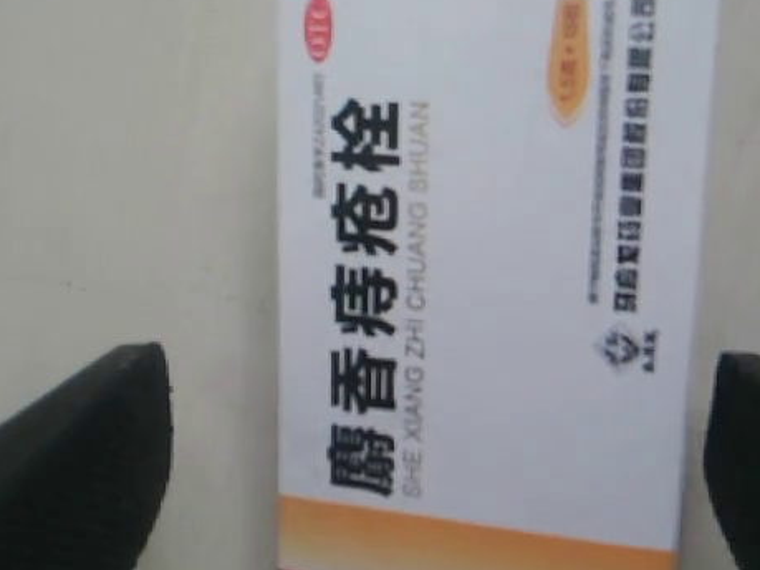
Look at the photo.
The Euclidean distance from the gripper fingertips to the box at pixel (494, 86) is 0.047 m.
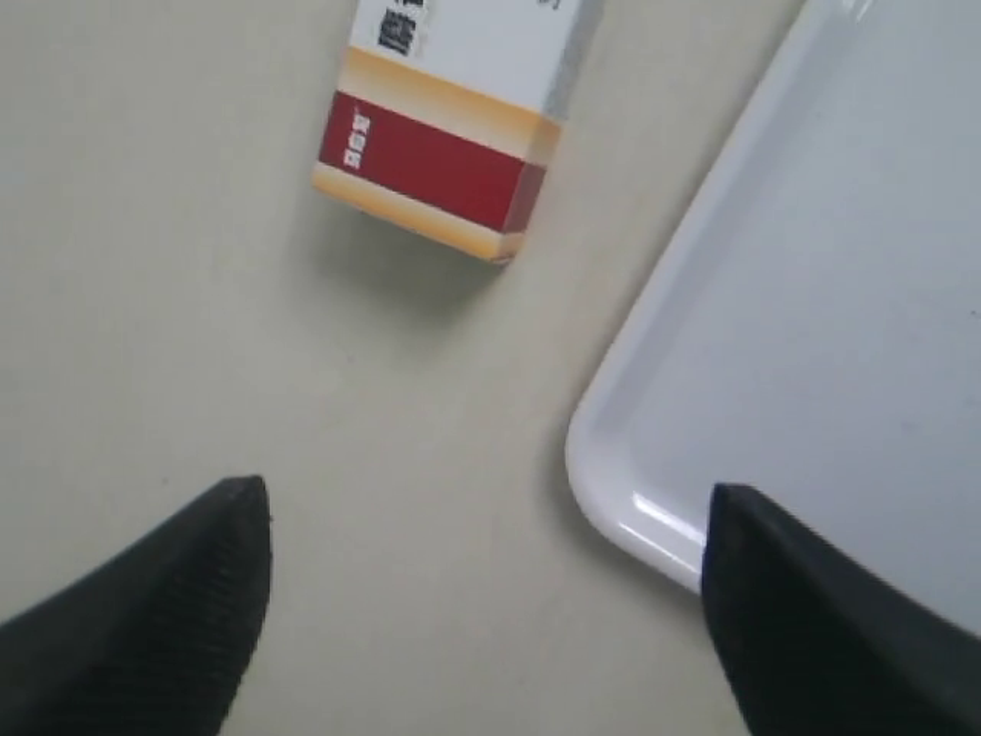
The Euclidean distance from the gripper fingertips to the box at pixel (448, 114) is 0.125 m.
